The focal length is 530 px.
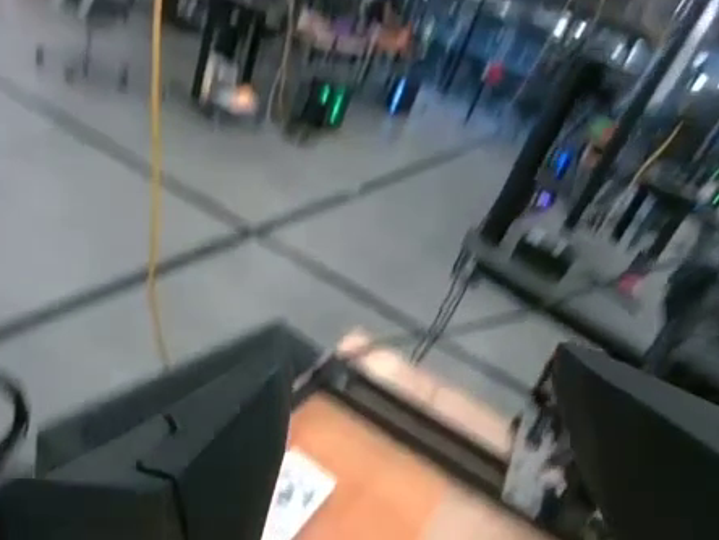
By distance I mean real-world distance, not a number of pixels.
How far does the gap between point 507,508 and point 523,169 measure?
63.7cm

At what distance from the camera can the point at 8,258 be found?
203.7 cm

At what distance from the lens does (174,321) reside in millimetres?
2042

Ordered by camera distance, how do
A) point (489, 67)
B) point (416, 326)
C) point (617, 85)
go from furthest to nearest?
point (489, 67) > point (416, 326) > point (617, 85)

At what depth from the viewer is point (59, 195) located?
2524mm

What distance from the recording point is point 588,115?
1.00m

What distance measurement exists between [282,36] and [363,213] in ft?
5.89

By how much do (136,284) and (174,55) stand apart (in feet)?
11.19

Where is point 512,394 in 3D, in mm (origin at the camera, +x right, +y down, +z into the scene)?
(701, 569, 2374)

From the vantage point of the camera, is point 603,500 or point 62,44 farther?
point 62,44

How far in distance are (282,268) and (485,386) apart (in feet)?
3.71

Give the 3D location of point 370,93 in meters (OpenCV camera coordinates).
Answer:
(0.111, -1.752, 5.208)

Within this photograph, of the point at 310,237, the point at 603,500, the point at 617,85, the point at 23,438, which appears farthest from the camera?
the point at 310,237

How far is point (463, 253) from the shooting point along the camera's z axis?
1104mm

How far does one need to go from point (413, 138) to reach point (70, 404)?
4442 mm

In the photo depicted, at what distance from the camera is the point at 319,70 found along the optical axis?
457.6 cm

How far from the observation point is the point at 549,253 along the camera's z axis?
102.2cm

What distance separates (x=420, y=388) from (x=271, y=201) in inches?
102.08

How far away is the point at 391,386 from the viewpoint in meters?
0.79

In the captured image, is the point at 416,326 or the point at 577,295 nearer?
the point at 577,295

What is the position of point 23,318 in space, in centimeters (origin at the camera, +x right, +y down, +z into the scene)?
(-113.7, 16.5, 179.7)

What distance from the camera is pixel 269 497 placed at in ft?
0.30

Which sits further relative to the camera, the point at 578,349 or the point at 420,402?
the point at 420,402
